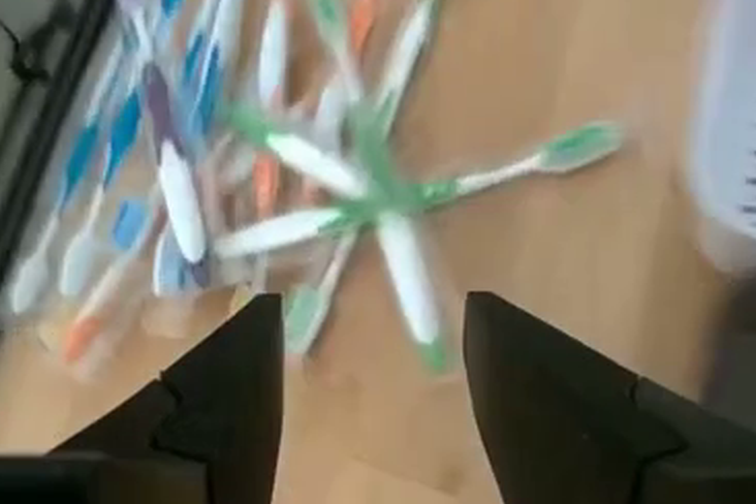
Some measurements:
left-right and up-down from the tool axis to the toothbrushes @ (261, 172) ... Left 32 mm; down 40 mm.
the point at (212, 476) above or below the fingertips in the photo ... Below.
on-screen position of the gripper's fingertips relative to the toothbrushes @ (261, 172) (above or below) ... Below.
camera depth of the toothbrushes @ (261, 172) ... 313 mm.
